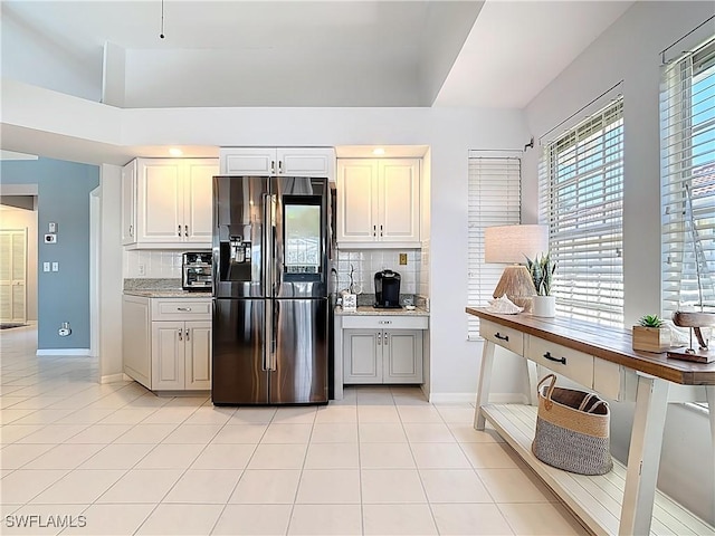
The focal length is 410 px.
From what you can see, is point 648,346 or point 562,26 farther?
point 562,26

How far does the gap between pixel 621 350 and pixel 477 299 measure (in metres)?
2.02

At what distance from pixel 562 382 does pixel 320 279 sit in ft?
6.21

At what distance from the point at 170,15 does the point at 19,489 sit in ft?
12.0

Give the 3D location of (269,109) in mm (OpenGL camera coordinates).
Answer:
(-735, 1325, -3445)

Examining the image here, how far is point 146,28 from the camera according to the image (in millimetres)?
3787

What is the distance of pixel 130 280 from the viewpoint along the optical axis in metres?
4.14

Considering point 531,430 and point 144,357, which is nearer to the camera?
point 531,430

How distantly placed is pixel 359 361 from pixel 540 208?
2.04 metres

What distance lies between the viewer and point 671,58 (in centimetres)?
183

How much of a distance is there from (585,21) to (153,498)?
334 cm

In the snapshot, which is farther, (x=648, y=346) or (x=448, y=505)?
(x=448, y=505)

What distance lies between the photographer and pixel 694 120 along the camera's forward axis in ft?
5.73

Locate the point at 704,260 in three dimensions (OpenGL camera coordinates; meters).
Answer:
(1.40, 0.03, -1.66)

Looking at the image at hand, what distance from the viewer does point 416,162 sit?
3.73 m

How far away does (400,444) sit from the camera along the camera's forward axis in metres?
2.60

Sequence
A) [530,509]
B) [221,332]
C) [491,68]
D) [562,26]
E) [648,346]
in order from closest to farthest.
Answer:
[648,346] < [530,509] < [562,26] < [491,68] < [221,332]

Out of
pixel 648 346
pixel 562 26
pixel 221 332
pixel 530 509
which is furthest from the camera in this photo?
pixel 221 332

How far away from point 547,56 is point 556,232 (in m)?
1.17

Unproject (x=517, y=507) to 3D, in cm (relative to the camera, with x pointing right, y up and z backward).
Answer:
(75, -112, -192)

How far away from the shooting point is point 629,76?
2125 millimetres

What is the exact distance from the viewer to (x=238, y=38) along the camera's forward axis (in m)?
3.97

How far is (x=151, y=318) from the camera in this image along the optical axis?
11.7 feet
